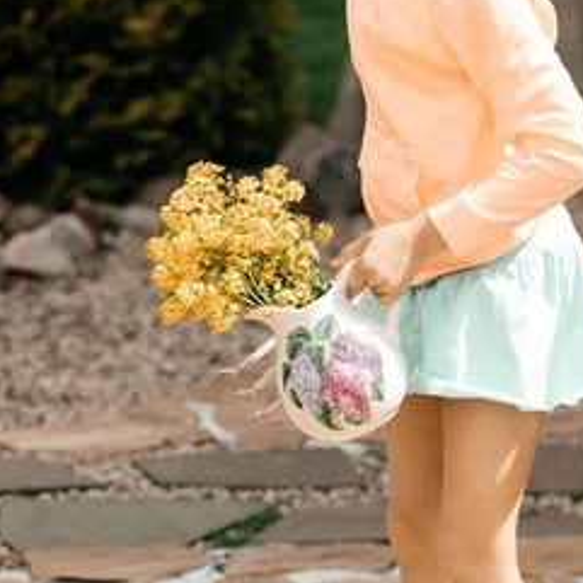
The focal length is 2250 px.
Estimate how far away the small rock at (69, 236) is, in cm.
660.5
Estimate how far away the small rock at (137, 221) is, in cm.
680.1
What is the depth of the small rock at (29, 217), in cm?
673.4
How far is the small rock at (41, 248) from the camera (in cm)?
645.3
